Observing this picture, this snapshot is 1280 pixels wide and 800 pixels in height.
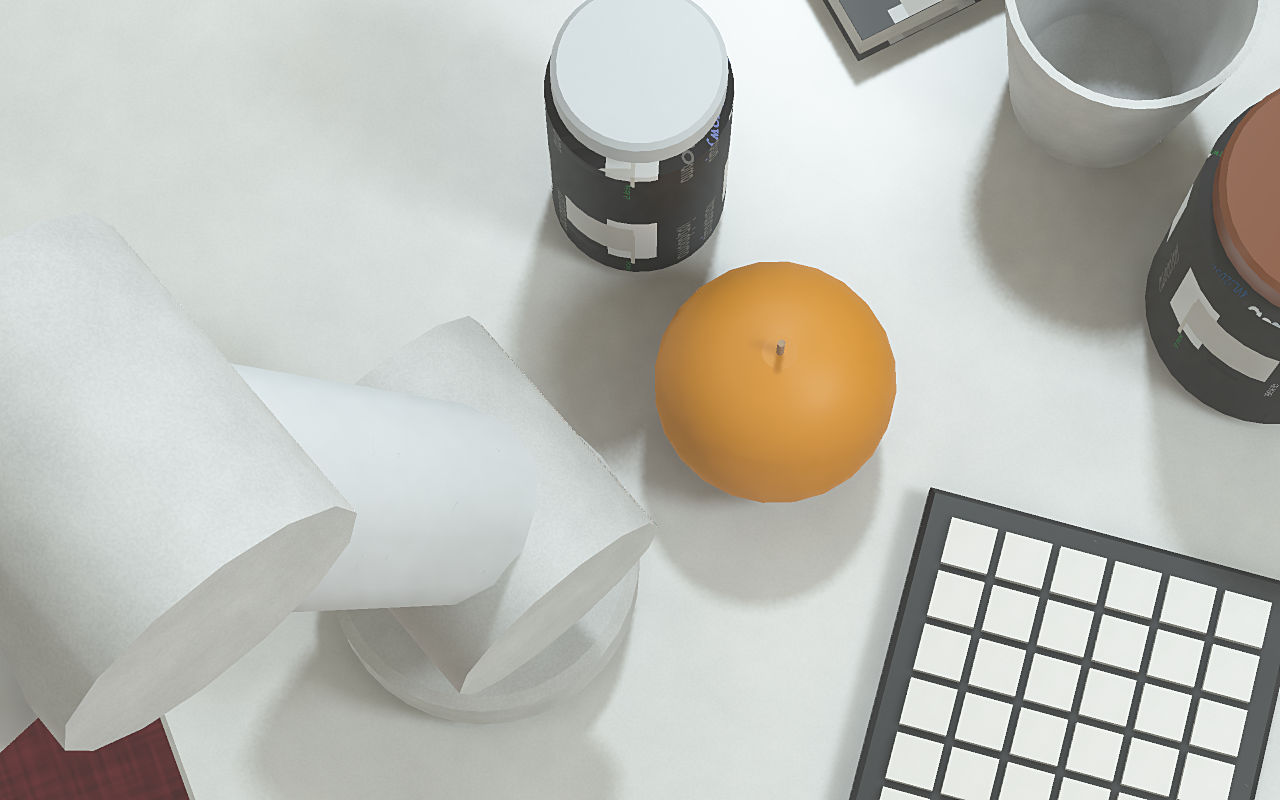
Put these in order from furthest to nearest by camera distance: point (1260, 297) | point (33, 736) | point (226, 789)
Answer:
1. point (33, 736)
2. point (226, 789)
3. point (1260, 297)

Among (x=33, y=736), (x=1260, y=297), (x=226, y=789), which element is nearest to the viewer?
(x=1260, y=297)

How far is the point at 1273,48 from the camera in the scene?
3.581 ft

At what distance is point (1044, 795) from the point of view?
1.005 metres

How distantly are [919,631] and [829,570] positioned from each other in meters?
0.040

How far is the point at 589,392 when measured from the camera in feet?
3.471

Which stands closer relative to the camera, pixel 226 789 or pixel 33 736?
pixel 226 789

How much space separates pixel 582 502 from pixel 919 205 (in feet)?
0.749

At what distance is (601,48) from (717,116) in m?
0.043

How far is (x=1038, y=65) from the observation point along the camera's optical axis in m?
0.989

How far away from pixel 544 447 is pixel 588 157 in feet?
0.352

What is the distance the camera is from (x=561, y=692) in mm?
1005

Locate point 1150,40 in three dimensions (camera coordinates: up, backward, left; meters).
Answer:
(0.129, -1.088, -0.183)

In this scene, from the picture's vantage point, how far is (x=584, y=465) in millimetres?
920

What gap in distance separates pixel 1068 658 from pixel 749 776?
115mm

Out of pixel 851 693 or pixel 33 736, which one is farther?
pixel 33 736

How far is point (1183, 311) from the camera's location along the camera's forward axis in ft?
3.302

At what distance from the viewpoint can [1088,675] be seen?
3.331ft

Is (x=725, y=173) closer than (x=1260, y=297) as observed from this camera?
No

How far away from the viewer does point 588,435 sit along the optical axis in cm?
105.4

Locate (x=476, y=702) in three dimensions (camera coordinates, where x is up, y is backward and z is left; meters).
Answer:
(-0.099, -0.996, 0.054)

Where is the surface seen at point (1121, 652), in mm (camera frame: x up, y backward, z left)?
(-85, -1017, -162)

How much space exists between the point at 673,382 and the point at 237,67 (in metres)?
0.213
